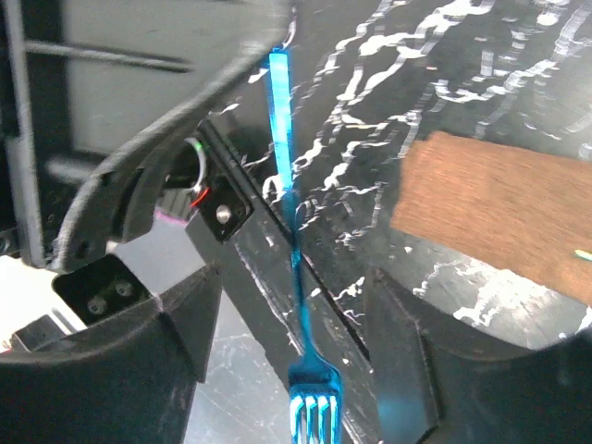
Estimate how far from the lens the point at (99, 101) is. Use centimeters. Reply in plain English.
Relative to the camera, the point at (99, 101) sits at a depth of 13.3 cm.
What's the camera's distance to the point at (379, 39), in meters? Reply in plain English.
In camera coordinates, the point at (379, 39) has a depth of 0.336 m.
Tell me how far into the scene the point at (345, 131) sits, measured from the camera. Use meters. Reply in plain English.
The point at (345, 131) lies at roughly 0.368 m from the camera.
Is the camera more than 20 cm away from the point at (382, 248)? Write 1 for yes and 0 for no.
1
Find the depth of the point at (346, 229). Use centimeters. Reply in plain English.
The estimated depth of the point at (346, 229) from the camera is 38.3 cm.
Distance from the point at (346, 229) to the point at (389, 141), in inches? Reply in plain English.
distance from the point at (389, 141) to the point at (346, 229) is roughly 3.6 in
